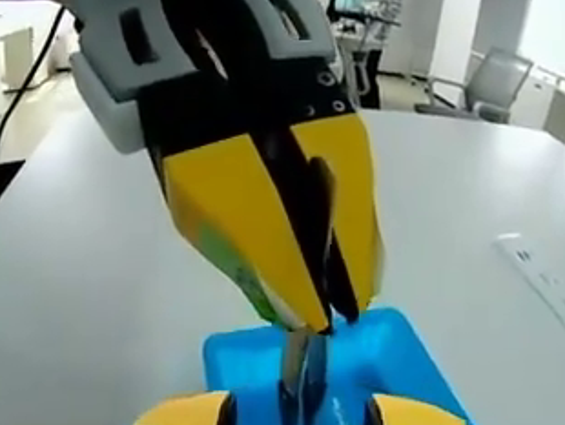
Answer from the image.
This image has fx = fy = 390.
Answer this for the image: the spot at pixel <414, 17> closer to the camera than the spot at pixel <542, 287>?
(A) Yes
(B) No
B
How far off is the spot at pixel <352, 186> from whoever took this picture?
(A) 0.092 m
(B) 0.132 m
A
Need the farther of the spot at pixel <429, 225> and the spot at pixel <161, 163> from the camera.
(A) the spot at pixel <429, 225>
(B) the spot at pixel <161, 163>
A
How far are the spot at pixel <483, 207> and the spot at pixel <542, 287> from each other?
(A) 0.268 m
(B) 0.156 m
B
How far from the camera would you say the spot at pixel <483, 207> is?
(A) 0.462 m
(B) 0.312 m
A
